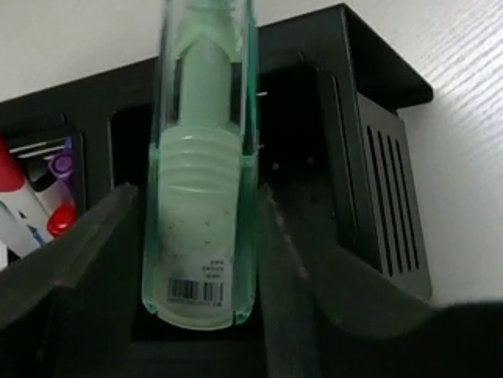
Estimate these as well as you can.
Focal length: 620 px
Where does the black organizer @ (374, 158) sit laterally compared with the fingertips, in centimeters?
Right 5.1 centimeters

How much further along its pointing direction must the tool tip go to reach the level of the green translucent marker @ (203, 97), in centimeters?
1.2 centimeters

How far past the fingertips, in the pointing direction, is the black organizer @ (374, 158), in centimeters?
2.6 centimeters

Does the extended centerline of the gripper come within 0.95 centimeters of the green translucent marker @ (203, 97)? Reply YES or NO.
NO

